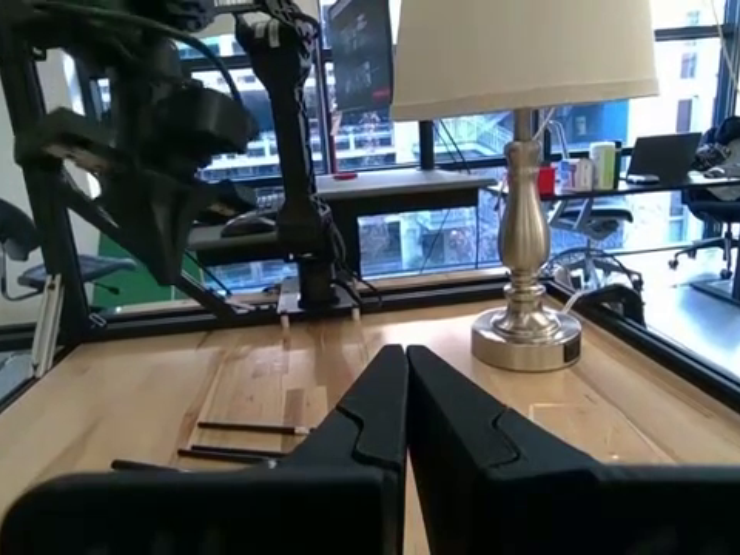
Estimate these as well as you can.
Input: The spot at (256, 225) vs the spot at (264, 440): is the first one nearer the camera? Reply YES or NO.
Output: NO
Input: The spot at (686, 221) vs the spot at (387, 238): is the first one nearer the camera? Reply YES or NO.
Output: NO
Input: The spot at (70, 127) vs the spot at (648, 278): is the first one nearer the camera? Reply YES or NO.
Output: YES
